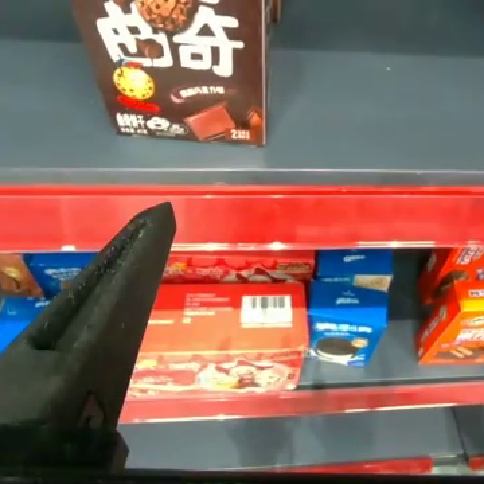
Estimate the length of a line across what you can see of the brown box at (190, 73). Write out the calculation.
Physical span ~ 8.8 cm
Endpoints: (96, 73), (268, 73)
Apparent span = 268 - 96 = 172 px
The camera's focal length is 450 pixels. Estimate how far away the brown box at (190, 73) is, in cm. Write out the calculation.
Depth = focal length * physical span / apparent span = 450 * 8.8 / 172 = 23.0 cm
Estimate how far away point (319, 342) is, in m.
0.58
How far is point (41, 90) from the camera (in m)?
0.29
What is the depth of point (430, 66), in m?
0.34
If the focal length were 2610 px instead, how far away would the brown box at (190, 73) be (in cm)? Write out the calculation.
Depth = focal length * physical span / apparent span = 2610 * 8.8 / 172 = 133.5 cm
